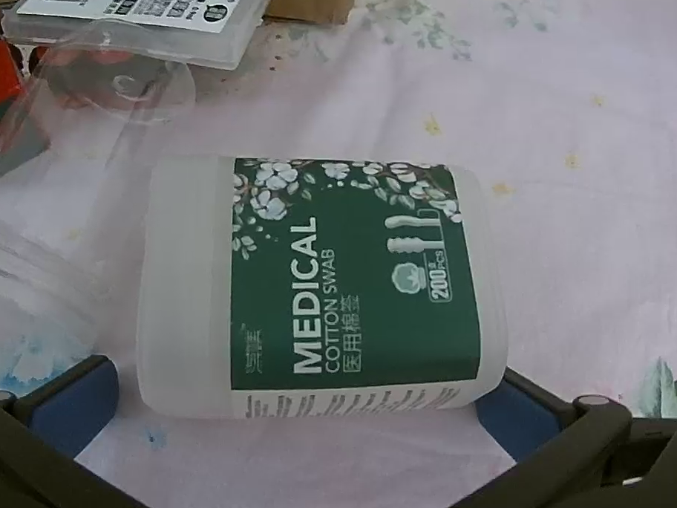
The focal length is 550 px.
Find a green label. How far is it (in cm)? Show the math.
Location: (324, 295)
Endpoints: (231, 275), (471, 275)
Size in the image = 471 − 231 = 240 px
Real size ≈ 5.3 cm
Distance = focal length × real size / size in the image = 550 × 5.3 / 240 = 12.1 cm
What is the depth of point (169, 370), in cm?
11.0
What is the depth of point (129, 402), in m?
0.144
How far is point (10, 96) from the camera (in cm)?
15.6
